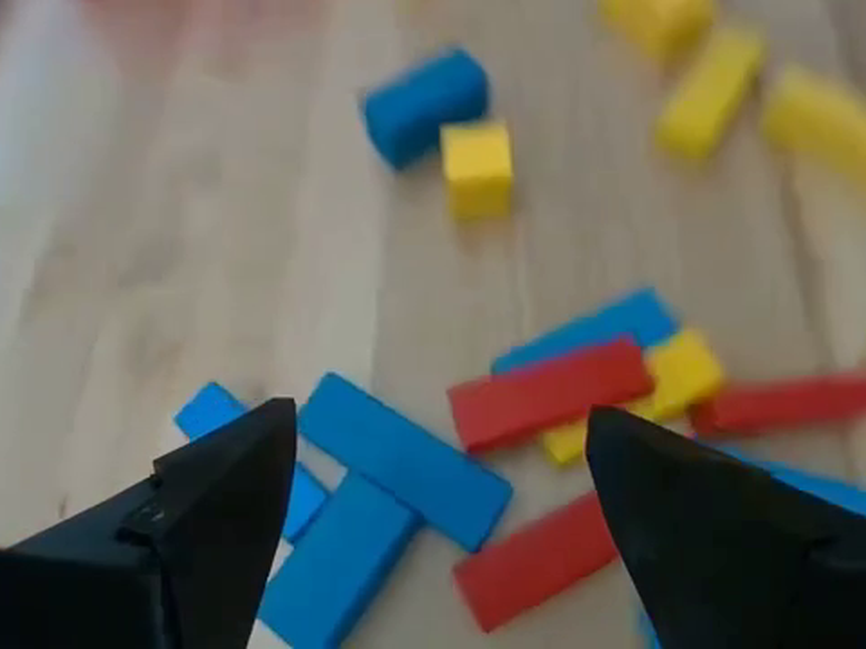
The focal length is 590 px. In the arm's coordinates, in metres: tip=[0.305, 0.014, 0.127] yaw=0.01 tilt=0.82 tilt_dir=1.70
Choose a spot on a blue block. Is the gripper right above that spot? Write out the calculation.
Blue block: at (441, 484)
Going straight down, the gripper lands at: (469, 526)
Offset right in the picture ~ -0.010 m
Offset up in the picture ~ 0.015 m
Picture right, in the arm's axes = (cos(yaw), sin(yaw)) = (cos(0.01), sin(0.01)) = (1.000, 0.010)
Picture up, in the arm's axes = (-sin(yaw), cos(yaw)) = (-0.010, 1.000)
Move = offset right * picture right + offset up * picture up = -0.010 * (1.000, 0.010) + 0.015 * (-0.010, 1.000) = (-0.010, 0.015) m
New position = tip + move = (0.305, 0.014) + (-0.010, 0.015) = (0.295, 0.029) m
Distance to move = sqrt((-0.010)**2 + 0.015**2) = 0.018 m
Lined up (within 0.02 m)? 0.018 < 0.02, so yes
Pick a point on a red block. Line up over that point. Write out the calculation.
Red block: at (513, 575)
Going straight down, the gripper lands at: (469, 526)
Offset right in the picture ~ 0.015 m
Offset up in the picture ~ -0.018 m
Picture right, in the arm's axes = (cos(yaw), sin(yaw)) = (cos(0.01), sin(0.01)) = (1.000, 0.010)
Picture up, in the arm's axes = (-sin(yaw), cos(yaw)) = (-0.010, 1.000)
Move = offset right * picture right + offset up * picture up = 0.015 * (1.000, 0.010) + (-0.018) * (-0.010, 1.000) = (0.015, -0.018) m
New position = tip + move = (0.305, 0.014) + (0.015, -0.018) = (0.320, -0.004) m
Distance to move = sqrt(0.015**2 + (-0.018)**2) = 0.023 m
Lined up already (within 0.02 m)? 0.023 >= 0.02, so no
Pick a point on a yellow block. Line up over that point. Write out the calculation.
Yellow block: at (706, 101)
Going straight down, the gripper lands at: (469, 526)
Offset right in the picture ~ 0.126 m
Offset up in the picture ~ 0.195 m
Picture right, in the arm's axes = (cos(yaw), sin(yaw)) = (cos(0.01), sin(0.01)) = (1.000, 0.010)
Picture up, in the arm's axes = (-sin(yaw), cos(yaw)) = (-0.010, 1.000)
Move = offset right * picture right + offset up * picture up = 0.126 * (1.000, 0.010) + 0.195 * (-0.010, 1.000) = (0.124, 0.196) m
New position = tip + move = (0.305, 0.014) + (0.124, 0.196) = (0.429, 0.210) m
Distance to move = sqrt(0.124**2 + 0.196**2) = 0.232 m
Lined up already (within 0.02 m)? 0.232 >= 0.02, so no
